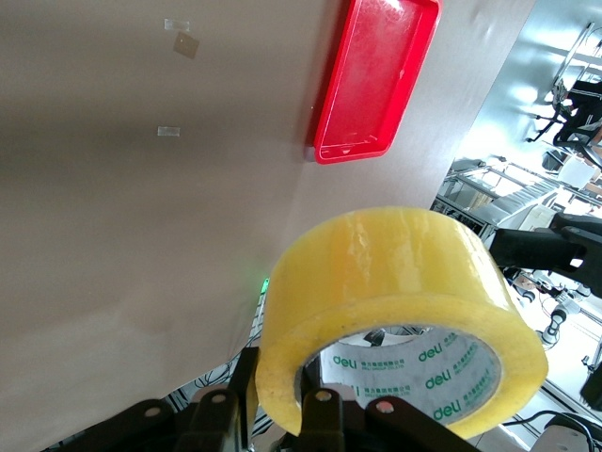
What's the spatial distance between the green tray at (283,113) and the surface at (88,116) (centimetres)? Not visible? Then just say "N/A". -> N/A
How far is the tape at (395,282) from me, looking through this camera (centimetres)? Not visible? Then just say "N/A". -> 11.3
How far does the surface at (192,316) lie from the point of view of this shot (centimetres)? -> 75.2
